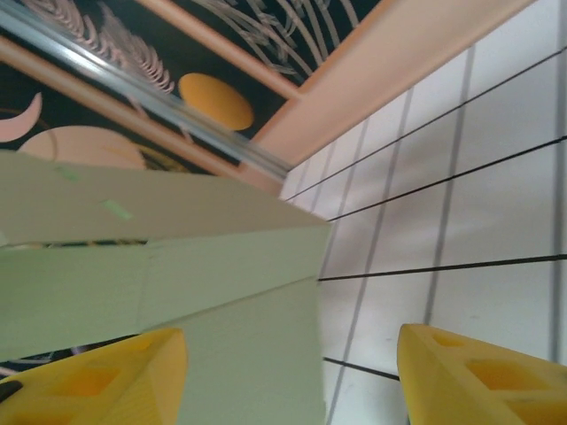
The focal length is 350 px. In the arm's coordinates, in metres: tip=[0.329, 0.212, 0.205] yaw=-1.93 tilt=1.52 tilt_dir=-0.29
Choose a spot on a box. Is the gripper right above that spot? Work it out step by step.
Box: pixel (177, 266)
Going straight down, the gripper lands: below the image
Gap right in the image ≈ -0.037 m
Gap up in the image ≈ 0.051 m
Image right, in the arm's axes = (cos(yaw), sin(yaw)) = (cos(-1.93), sin(-1.93)) = (-0.352, -0.936)
Image up, in the arm's axes = (-sin(yaw), cos(yaw)) = (0.936, -0.352)
Move = gap right × image right + gap up × image up = -0.037 × (-0.352, -0.936) + 0.051 × (0.936, -0.352) = (0.061, 0.017) m
Target = tip + move = (0.329, 0.212) + (0.061, 0.017) = (0.390, 0.229) m
Length of the move = √(0.061² + 0.017²) = 0.063 m
Lined up (within 0.02 m)? 0.063 ≥ 0.02, so no
